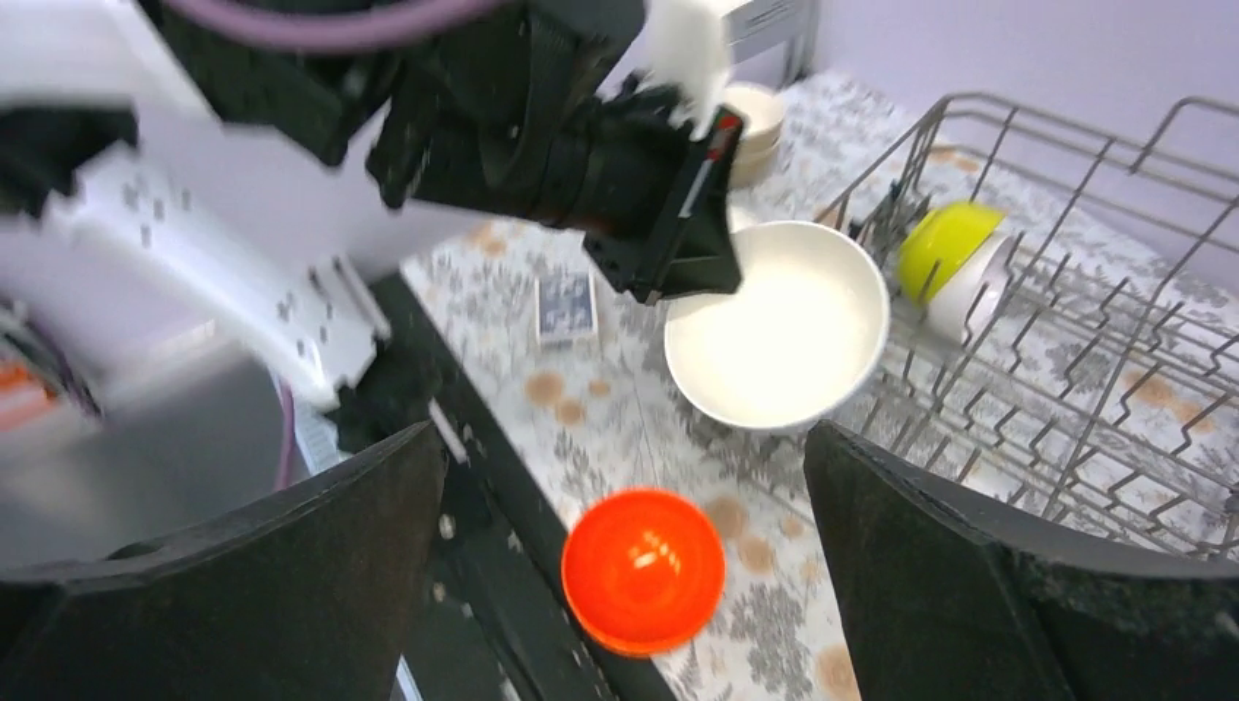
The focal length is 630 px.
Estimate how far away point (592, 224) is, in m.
0.286
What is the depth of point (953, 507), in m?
0.091
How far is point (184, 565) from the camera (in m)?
0.067
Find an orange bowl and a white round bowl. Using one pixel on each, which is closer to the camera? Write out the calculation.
Orange bowl: pixel (643, 565), depth: about 46.3 cm
White round bowl: pixel (776, 343), depth: about 37.0 cm
Depths: 37.0 < 46.3
Answer: white round bowl
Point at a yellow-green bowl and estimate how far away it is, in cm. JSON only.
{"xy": [957, 227], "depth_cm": 55.0}
